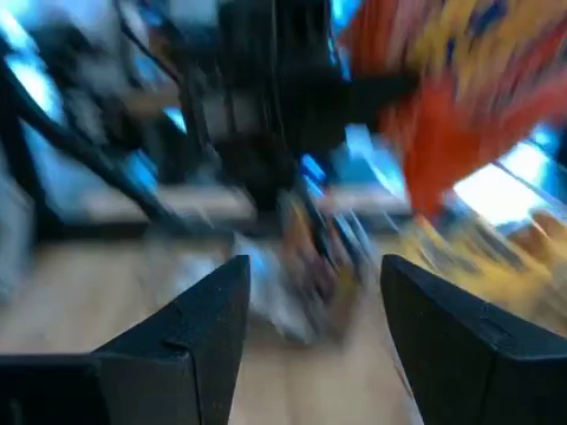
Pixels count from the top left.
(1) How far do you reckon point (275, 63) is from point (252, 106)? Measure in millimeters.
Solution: 25 mm
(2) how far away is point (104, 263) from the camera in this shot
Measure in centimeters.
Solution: Its depth is about 56.1 cm.
